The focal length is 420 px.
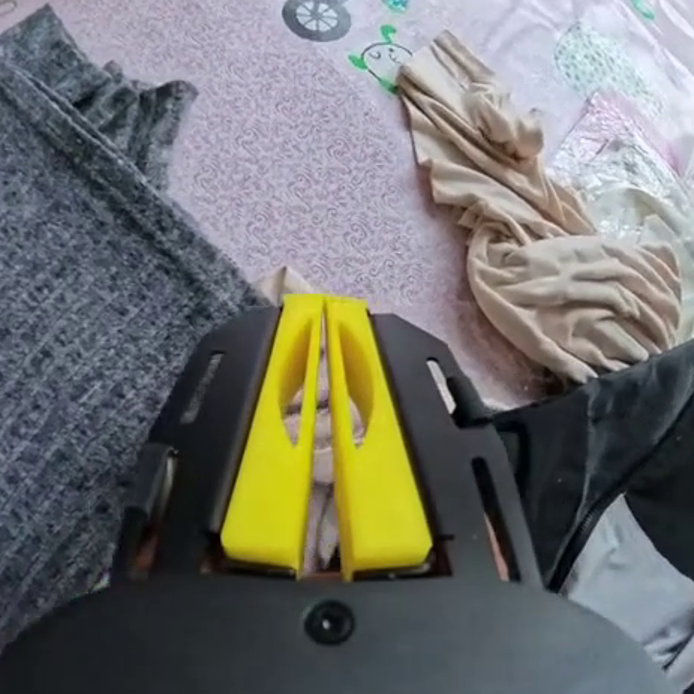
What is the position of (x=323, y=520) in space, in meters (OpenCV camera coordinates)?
(-0.018, 0.144, 0.336)

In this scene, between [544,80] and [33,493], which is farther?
[544,80]

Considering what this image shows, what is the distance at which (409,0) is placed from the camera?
0.39m

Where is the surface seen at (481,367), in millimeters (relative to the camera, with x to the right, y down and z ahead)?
(124, 21, 380)

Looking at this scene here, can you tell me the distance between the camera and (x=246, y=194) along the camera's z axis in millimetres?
346

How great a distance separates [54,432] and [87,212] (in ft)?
0.60

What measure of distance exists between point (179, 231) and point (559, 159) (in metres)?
0.40

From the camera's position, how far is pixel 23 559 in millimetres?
257

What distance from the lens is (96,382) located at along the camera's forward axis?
0.28 meters

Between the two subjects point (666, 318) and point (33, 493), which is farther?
point (666, 318)

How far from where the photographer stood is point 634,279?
1.198 ft

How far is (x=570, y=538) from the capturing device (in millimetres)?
346

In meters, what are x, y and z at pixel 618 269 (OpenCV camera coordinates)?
(0.264, -0.067, 0.359)

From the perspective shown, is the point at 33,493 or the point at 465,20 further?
the point at 465,20

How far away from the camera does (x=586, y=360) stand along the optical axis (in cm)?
37.4

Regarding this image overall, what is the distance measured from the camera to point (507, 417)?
33.6 centimetres

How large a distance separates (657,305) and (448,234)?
24.5 centimetres

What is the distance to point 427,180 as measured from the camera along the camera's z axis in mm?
379

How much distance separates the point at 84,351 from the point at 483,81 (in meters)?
0.47

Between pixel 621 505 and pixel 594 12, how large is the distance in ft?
2.20

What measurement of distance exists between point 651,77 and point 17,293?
0.84 metres
